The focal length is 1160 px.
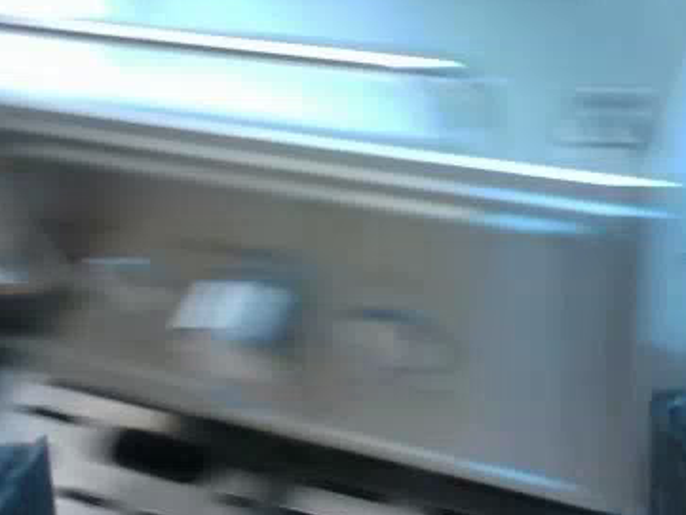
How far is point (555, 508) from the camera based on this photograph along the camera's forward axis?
43.9 centimetres

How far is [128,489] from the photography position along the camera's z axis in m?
0.477

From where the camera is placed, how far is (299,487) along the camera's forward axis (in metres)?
0.464

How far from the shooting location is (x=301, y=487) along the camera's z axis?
18.26 inches

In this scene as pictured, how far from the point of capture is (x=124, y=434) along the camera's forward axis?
496 mm

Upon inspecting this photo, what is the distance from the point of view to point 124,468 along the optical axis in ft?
1.589

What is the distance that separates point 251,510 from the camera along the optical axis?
0.461 metres

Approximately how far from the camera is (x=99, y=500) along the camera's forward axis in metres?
0.476
